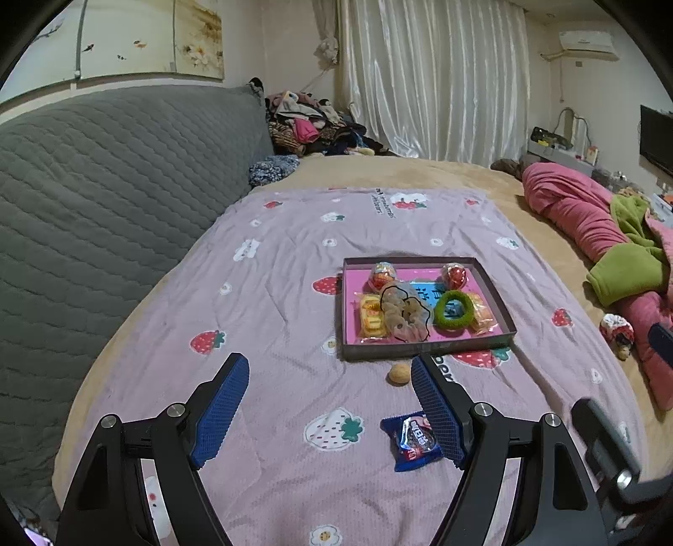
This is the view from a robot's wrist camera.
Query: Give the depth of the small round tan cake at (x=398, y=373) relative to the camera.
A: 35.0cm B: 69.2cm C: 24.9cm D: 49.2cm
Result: A
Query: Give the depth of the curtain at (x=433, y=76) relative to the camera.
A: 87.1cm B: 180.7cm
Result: B
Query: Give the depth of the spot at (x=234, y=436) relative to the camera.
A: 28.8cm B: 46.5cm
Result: A
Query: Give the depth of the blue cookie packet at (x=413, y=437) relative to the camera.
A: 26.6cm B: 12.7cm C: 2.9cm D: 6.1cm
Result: A
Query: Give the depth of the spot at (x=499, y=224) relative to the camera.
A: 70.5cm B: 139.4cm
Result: A
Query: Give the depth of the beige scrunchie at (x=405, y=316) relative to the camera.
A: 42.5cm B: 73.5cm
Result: A
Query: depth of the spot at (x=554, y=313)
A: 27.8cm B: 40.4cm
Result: B
